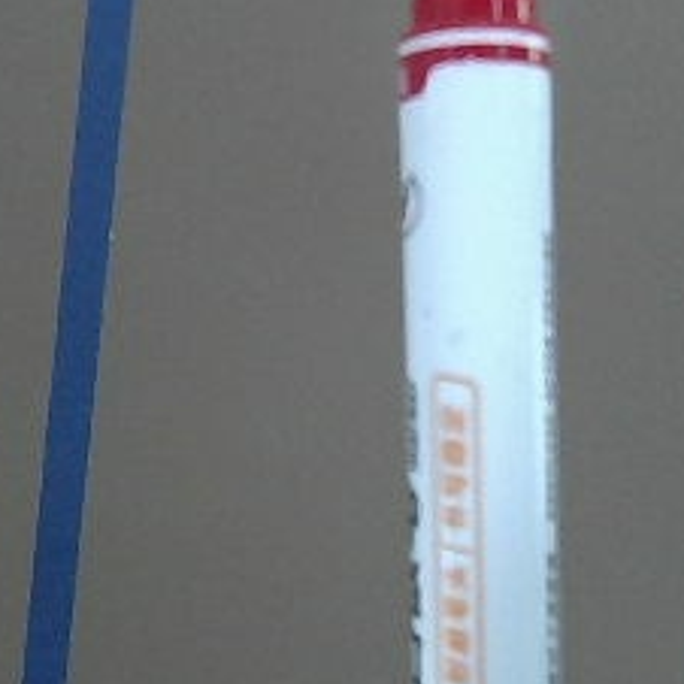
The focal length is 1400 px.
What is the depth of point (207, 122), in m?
0.326
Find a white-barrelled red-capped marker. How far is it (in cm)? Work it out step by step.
Pixel: (473, 119)
Edges: (416, 557), (555, 554)
Size in pixels = √((555 − 416)² + (557 − 554)²) = 139 px
Actual size ≈ 1.3 cm
Distance from the camera = focal length × actual size ÷ size in pixels = 1400 × 1.3 ÷ 139 = 13.1 cm
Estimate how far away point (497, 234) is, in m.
0.125
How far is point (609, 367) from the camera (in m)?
0.336
